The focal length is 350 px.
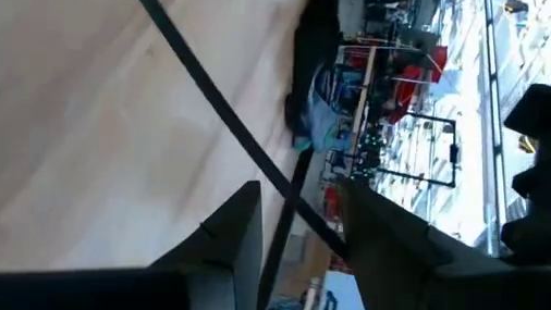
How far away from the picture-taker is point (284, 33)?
311 mm

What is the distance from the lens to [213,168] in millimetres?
229

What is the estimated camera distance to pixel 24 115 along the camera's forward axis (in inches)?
3.71

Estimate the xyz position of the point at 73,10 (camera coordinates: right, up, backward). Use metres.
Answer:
(-0.060, 0.043, -0.101)

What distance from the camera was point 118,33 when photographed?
0.121 metres

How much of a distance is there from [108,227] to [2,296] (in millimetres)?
113

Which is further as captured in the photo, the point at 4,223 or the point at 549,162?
the point at 549,162

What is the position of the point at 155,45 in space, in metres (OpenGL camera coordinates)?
(-0.049, 0.045, -0.142)

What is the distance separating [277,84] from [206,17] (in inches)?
6.10

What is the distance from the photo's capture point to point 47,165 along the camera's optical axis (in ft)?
0.348

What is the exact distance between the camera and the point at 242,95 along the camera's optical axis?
9.72 inches

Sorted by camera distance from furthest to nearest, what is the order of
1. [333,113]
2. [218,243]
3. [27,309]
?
[333,113] > [218,243] > [27,309]

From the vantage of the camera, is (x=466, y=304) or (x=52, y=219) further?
(x=52, y=219)

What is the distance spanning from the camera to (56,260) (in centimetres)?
11.9

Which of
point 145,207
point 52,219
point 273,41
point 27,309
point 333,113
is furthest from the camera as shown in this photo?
point 333,113

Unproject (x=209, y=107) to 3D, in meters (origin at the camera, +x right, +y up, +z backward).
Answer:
(-0.038, 0.028, -0.201)

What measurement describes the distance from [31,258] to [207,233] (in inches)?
2.94

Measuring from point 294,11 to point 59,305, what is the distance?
328mm

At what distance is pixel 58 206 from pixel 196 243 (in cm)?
7.3

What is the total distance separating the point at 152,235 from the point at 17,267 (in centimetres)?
7.1

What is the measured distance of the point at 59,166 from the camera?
110 millimetres

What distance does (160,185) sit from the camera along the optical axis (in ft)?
0.560

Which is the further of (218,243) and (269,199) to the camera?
(269,199)
